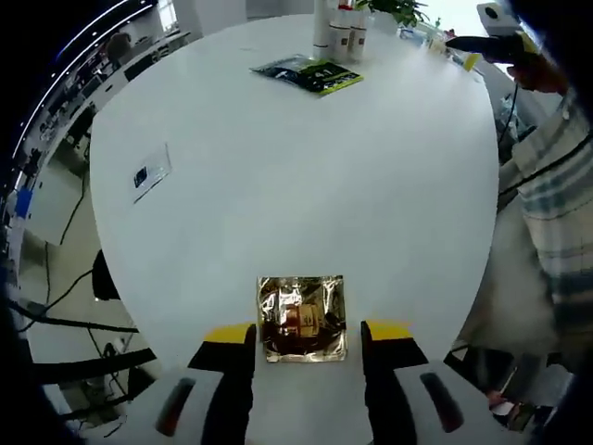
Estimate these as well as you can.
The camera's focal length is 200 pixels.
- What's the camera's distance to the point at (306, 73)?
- Looks like 22.4 cm.
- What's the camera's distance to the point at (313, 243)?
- Looks like 14.6 cm.
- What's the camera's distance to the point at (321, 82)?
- Looks like 21.6 cm.
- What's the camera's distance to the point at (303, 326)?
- Looks like 12.6 cm.
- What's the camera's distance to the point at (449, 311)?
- Looks like 12.7 cm.
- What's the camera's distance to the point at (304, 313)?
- Looks like 12.9 cm.
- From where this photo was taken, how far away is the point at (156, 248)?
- 14.1 cm, roughly.
